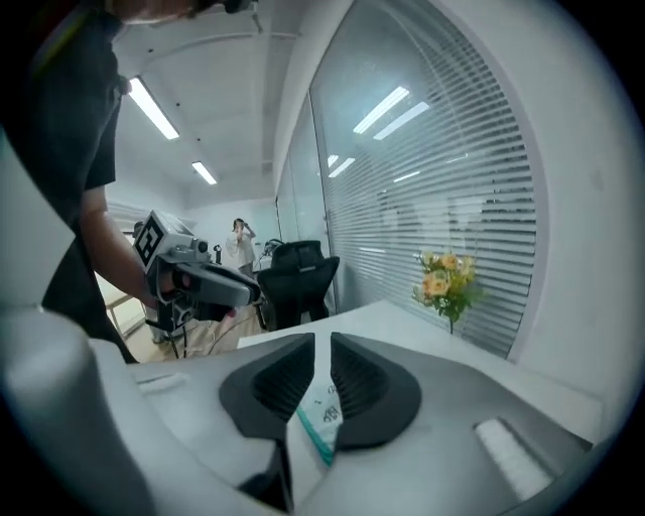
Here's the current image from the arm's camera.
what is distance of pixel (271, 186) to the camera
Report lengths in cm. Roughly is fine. 428 centimetres.
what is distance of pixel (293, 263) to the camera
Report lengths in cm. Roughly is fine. 85 centimetres.
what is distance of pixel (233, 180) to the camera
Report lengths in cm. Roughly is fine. 389 centimetres.
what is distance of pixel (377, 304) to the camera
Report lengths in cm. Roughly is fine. 65 centimetres.
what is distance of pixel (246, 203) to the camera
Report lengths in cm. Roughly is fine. 414 centimetres.
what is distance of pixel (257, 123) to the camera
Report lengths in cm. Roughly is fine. 227 centimetres.
